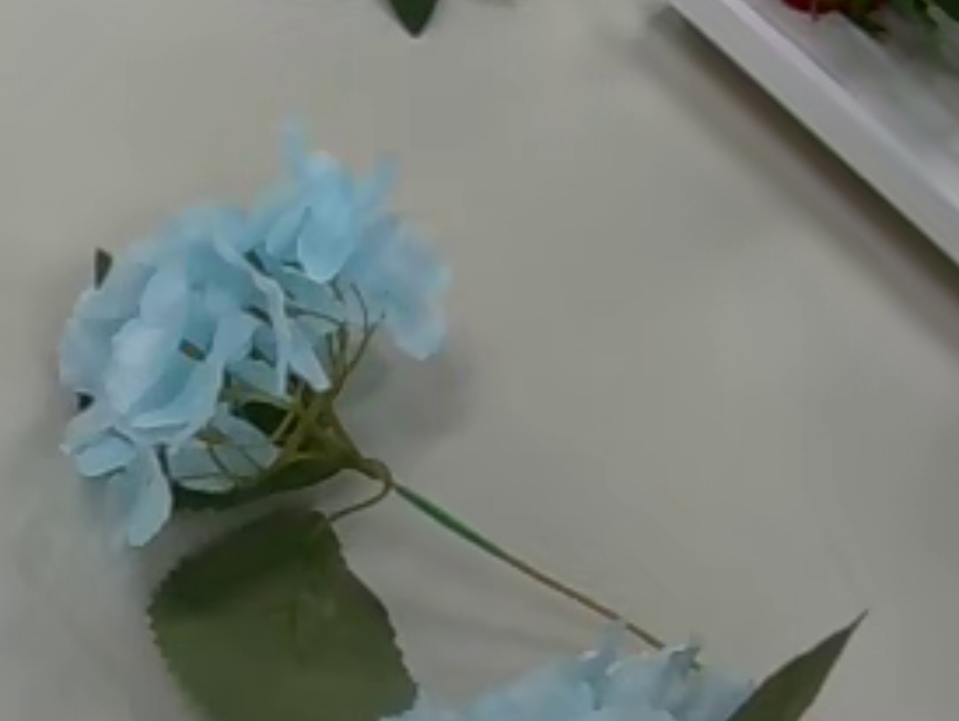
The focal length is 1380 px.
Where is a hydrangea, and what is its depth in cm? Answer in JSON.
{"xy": [190, 351], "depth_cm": 40.6}
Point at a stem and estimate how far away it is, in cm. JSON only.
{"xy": [411, 498], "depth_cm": 48.7}
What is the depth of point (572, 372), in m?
0.552
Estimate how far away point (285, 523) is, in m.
0.460
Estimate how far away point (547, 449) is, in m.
0.526
